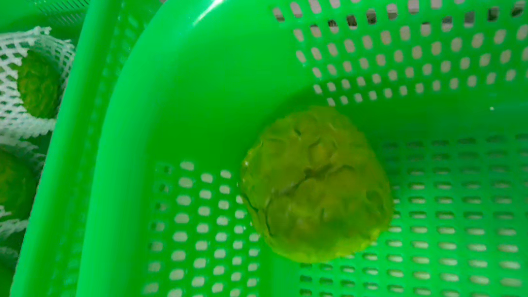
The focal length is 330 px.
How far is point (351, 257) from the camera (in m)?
0.171
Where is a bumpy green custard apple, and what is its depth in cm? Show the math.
Position in the image: (315, 186)
Endpoints: (287, 116), (341, 255)
Size in the image = √((341 - 287)² + (255 - 116)²) = 149 px
True size ≈ 5.9 cm
Depth = focal length × true size / size in the image = 330 × 5.9 / 149 = 13.1 cm
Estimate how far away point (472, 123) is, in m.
0.155
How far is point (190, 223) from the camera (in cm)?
14.3
